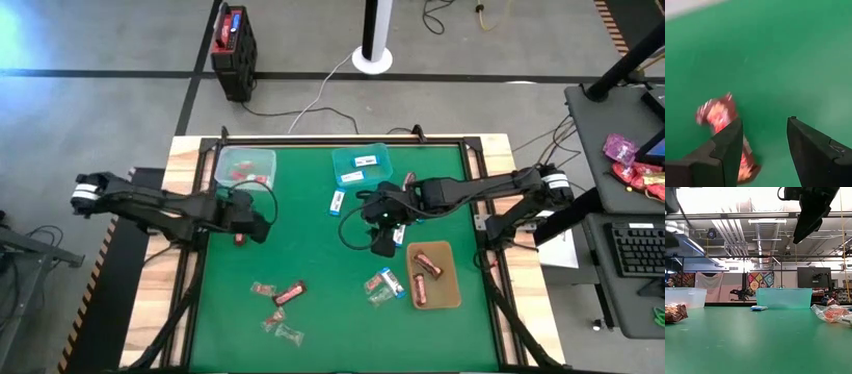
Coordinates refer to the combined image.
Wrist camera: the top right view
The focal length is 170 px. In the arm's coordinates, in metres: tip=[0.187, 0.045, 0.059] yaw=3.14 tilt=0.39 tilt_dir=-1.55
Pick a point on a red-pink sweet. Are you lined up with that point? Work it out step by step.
Red-pink sweet: pixel (718, 115)
Where the gripper would land: (760, 115)
Offset right in the picture: about -0.043 m
Offset up in the picture: about 0.002 m
Picture right, in the arm's axes = (cos(yaw), sin(yaw)) = (cos(3.14), sin(3.14)) = (-1.000, 0.002)
Picture up, in the arm's axes = (-sin(yaw), cos(yaw)) = (-0.002, -1.000)
Move = offset right * picture right + offset up * picture up = -0.043 * (-1.000, 0.002) + 0.002 * (-0.002, -1.000) = (0.043, -0.002) m
Target = tip + move = (0.187, 0.045) + (0.043, -0.002) = (0.230, 0.043) m
Distance to move = sqrt(0.043^2 + (-0.002)^2) = 0.043 m
Lined up (within 0.02 m)? 0.043 >= 0.02, so no
